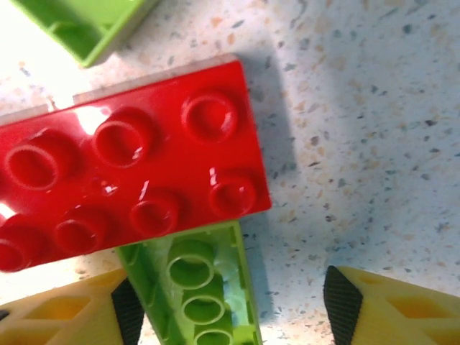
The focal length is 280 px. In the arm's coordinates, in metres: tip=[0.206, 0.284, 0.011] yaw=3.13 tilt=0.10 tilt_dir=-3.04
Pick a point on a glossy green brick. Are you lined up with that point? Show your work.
Glossy green brick: pixel (189, 276)
Spot straight below the gripper: (235, 279)
Error right in the picture ≈ -0.014 m
Error up in the picture ≈ 0.011 m
Picture right, in the arm's axes = (cos(yaw), sin(yaw)) = (cos(3.13), sin(3.13)) = (-1.000, 0.012)
Picture up, in the arm's axes = (-sin(yaw), cos(yaw)) = (-0.012, -1.000)
Move = error right × picture right + error up × picture up = -0.014 × (-1.000, 0.012) + 0.011 × (-0.012, -1.000) = (0.014, -0.011) m
New position = tip + move = (0.206, 0.284) + (0.014, -0.011) = (0.220, 0.273) m
Distance to move = √(0.014² + (-0.011)²) = 0.018 m
Lined up (within 0.02 m)? 0.018 < 0.02, so yes
